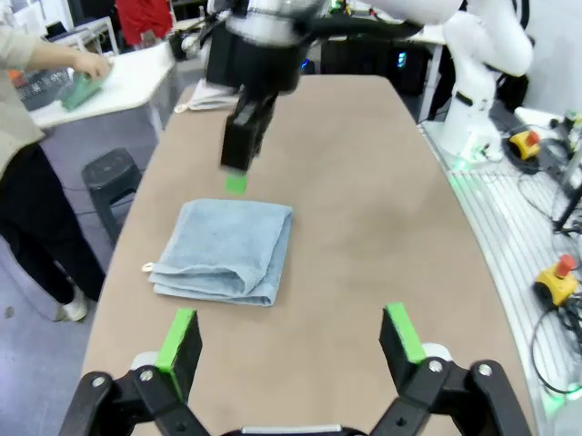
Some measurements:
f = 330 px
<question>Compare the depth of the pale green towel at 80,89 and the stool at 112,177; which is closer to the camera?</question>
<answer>The pale green towel.</answer>
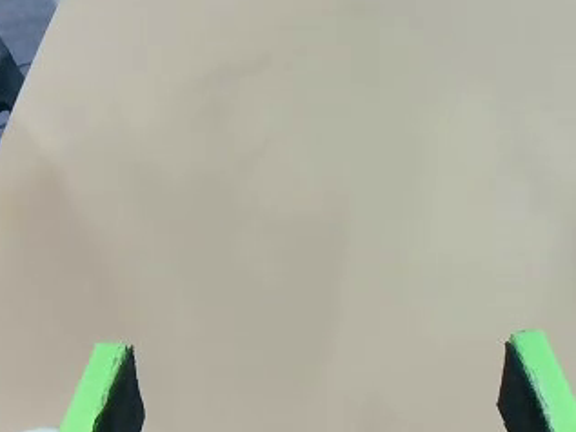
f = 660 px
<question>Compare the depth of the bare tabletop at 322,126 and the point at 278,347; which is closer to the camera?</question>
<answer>The point at 278,347.</answer>
